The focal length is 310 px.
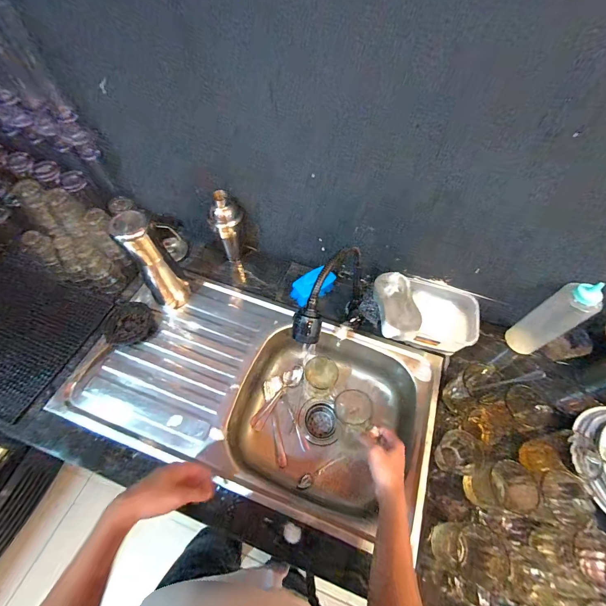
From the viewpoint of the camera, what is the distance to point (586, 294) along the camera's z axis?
0.56 meters

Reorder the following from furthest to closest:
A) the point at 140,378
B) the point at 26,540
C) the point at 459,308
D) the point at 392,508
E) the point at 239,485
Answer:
the point at 26,540 > the point at 459,308 > the point at 140,378 > the point at 239,485 > the point at 392,508

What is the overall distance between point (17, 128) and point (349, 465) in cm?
109.9

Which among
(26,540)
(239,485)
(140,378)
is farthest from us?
(26,540)

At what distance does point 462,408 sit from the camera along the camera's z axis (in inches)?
24.79

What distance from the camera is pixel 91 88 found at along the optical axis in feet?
2.14

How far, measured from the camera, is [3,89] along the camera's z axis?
0.68 metres

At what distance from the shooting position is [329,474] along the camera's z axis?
2.247 feet

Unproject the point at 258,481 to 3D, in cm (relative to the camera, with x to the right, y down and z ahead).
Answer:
(-8.3, 33.5, 59.4)

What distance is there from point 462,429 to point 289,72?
79.0cm

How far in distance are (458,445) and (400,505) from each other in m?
0.20

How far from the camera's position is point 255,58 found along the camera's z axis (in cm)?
60.3

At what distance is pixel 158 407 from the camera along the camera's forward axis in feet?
2.16

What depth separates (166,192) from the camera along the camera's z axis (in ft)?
2.74

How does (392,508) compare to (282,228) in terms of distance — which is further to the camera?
(282,228)

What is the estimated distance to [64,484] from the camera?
1291 mm

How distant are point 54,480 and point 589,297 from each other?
1813mm

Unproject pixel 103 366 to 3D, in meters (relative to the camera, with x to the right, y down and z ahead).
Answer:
(-0.427, 0.135, 0.677)

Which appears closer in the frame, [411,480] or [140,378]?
[411,480]

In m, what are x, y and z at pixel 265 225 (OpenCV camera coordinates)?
(-0.095, -0.202, 0.802)

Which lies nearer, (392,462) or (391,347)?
(392,462)

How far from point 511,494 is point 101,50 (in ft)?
3.69

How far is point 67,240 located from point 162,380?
379 millimetres
